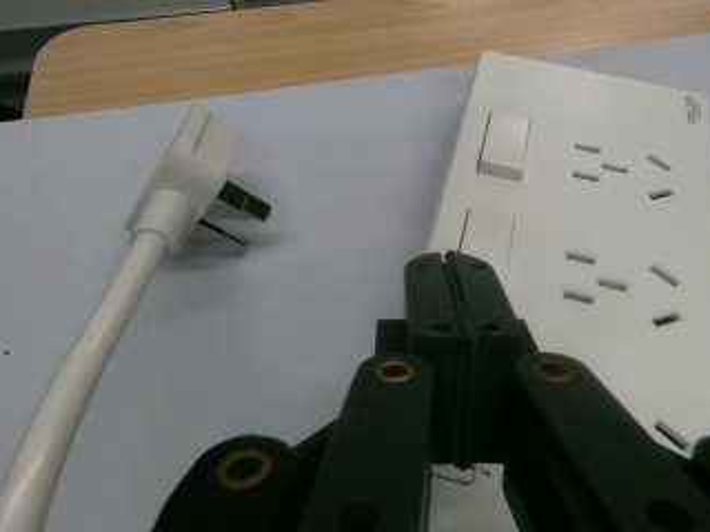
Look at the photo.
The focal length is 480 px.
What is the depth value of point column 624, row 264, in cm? Approximately 12.8 cm.
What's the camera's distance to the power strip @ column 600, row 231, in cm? Roughly 13.4 cm.
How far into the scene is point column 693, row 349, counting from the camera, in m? Around 0.115 m.
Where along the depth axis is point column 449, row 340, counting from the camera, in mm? 76 mm from the camera.
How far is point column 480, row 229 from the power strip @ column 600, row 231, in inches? roughly 1.4 in
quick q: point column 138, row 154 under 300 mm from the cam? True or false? True.
